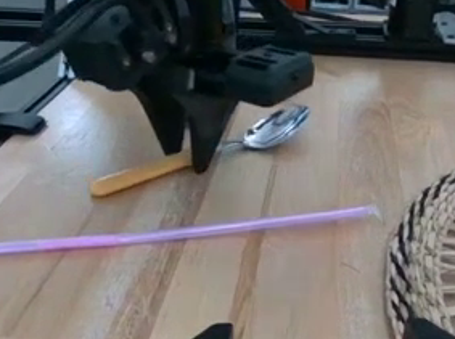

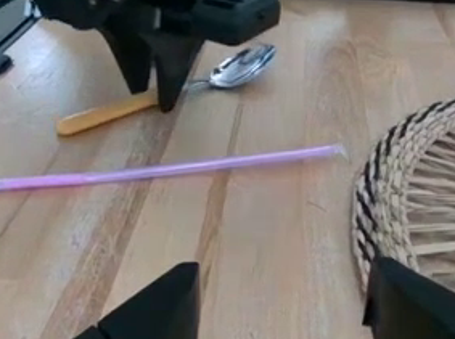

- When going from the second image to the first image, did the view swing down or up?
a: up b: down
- a
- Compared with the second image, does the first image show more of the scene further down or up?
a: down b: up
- b
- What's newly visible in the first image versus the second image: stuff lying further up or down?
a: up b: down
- a
